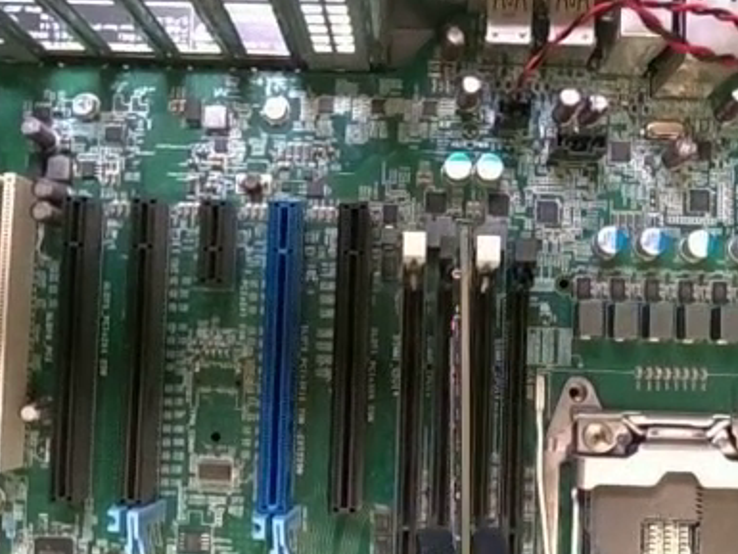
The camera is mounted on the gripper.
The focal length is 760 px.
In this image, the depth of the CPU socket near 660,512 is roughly 21.2 cm.
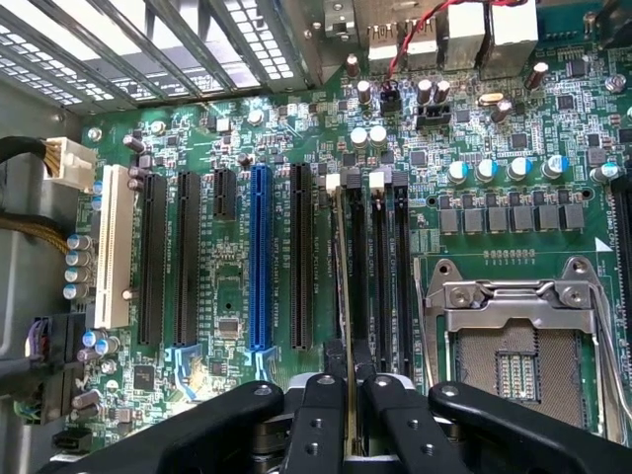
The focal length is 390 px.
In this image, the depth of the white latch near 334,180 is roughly 17.8 cm.
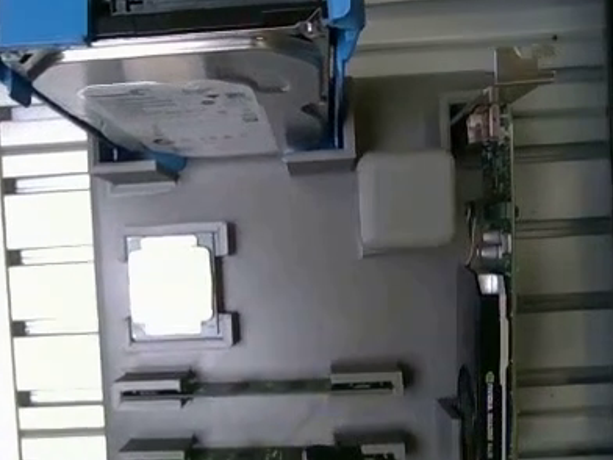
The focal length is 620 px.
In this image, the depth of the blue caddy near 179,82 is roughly 20.9 cm.
